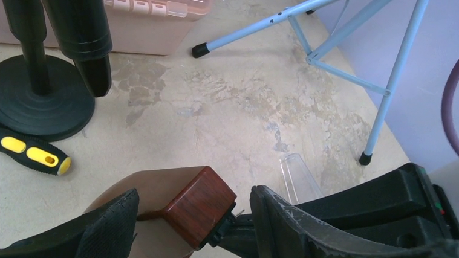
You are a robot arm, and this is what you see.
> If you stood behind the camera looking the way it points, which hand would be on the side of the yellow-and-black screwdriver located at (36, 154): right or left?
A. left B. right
A
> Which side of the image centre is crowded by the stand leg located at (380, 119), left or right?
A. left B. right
B
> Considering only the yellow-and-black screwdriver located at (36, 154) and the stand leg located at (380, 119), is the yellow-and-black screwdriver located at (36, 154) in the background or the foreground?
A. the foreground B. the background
A
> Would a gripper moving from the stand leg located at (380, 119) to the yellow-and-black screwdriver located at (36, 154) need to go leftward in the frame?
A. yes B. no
A
